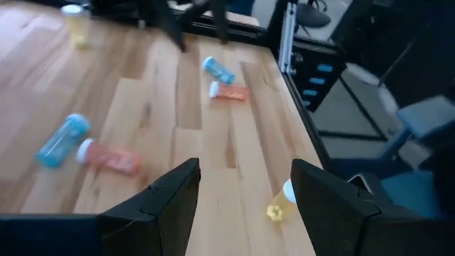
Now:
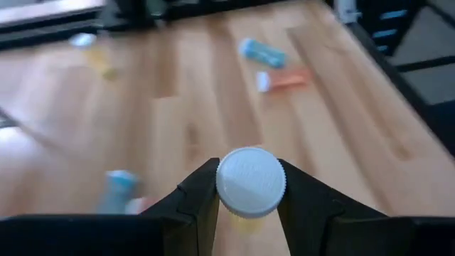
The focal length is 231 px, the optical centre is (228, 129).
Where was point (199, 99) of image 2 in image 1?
[159, 87]
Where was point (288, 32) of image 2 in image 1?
[242, 64]
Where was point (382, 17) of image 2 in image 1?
[310, 80]
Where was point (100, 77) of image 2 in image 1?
[74, 45]
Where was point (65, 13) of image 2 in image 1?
out of view
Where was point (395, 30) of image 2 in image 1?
[316, 92]
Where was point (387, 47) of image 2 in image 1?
[310, 103]
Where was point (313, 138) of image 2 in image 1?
[240, 136]
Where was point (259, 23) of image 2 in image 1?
[221, 51]
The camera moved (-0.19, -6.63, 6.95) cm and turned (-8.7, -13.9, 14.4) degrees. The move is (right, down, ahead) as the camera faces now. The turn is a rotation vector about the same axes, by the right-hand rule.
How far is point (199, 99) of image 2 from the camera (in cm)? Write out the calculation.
In image 1: (159, 87)
Lens distortion: small
Corrected for the turn = (159, 87) rotated by (8.7, 13.9, -14.4) degrees = (203, 64)
Shift in y = 64 - 99 = -35 px
Pixels from centre = 64 - 129 = -65 px
Depth = (focal length × move down - pixels from centre × move ahead) / shift = (231 × (-6.63) - (-65) × 6.95) / (-35) = (-1531.53 - (-451.75)) / (-35) = -1079.78 / (-35) = 30.9 cm
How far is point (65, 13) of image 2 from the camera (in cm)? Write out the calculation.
In image 1: out of view, so can't triangulate
Depth by eye ≈ 46.5 cm
